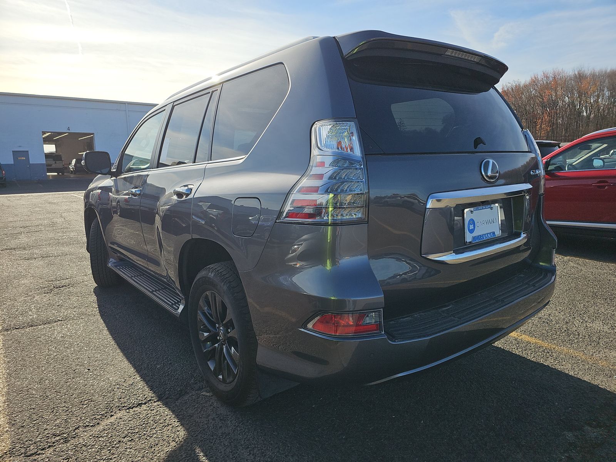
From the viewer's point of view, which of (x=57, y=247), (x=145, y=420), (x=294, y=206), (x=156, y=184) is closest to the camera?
(x=294, y=206)

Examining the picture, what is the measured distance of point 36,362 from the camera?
293 cm

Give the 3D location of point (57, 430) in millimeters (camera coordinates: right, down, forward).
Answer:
(-1316, 1049, 2186)

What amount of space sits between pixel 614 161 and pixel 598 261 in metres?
1.23

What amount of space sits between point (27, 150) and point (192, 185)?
119 ft

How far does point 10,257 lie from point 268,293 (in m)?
6.02

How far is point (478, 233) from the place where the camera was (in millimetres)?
2043

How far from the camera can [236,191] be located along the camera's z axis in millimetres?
2059

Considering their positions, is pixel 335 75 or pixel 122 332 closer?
pixel 335 75

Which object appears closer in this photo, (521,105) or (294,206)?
(294,206)

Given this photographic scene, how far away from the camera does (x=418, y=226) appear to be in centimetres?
181

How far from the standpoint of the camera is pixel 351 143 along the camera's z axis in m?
1.72

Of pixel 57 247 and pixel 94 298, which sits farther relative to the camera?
pixel 57 247

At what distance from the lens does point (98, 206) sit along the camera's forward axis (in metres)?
4.21

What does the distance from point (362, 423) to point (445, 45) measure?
1.97 meters

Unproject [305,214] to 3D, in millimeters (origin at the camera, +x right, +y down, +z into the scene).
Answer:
(-12, -69, 1698)

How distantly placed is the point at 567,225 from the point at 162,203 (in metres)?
5.18

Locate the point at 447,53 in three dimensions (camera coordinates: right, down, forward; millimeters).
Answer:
(701, -895, 2092)

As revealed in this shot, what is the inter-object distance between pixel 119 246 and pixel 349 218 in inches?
115

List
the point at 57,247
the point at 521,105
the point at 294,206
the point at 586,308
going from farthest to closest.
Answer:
the point at 521,105
the point at 57,247
the point at 586,308
the point at 294,206

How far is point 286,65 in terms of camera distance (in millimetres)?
2041

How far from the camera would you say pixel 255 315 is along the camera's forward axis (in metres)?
1.93

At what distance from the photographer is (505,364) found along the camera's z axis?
2.73 metres
